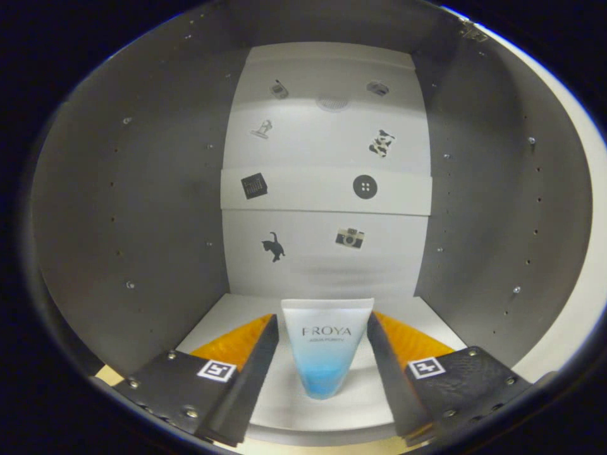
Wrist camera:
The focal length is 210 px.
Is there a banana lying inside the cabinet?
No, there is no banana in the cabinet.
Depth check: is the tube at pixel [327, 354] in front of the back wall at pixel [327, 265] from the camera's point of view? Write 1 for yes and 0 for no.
1
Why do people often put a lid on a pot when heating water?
A lid traps heat and steam, so the water boils faster.
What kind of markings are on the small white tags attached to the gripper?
The tags have blocky black-and-white square patterns, like coded markers.
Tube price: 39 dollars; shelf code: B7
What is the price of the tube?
39 dollars
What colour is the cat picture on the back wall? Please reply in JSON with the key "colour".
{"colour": "black"}
